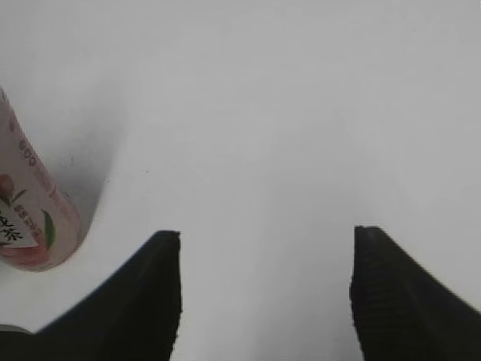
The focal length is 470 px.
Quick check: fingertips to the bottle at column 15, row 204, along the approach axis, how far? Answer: Approximately 6.7 inches.
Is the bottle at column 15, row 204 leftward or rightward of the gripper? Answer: The bottle at column 15, row 204? left.
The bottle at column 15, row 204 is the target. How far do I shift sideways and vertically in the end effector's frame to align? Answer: The gripper should go 6.3 inches left and 2.9 inches down.
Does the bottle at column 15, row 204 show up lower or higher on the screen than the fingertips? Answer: The bottle at column 15, row 204 is higher in the photo.
